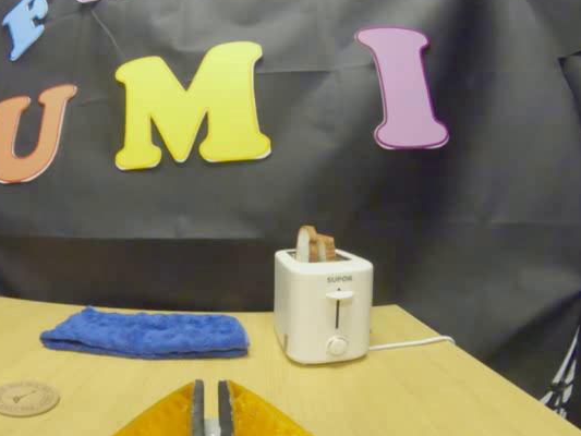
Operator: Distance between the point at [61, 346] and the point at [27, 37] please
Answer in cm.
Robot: I'd say 109 centimeters.
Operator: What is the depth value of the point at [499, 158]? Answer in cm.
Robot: 66 centimeters, roughly.
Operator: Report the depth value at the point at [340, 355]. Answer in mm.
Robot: Somewhere near 476 millimeters.
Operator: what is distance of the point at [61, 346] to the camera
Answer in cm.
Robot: It's 45 centimeters away.
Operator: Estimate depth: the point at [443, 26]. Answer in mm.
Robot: It's 658 millimeters away.
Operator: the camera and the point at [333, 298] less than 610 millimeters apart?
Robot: yes
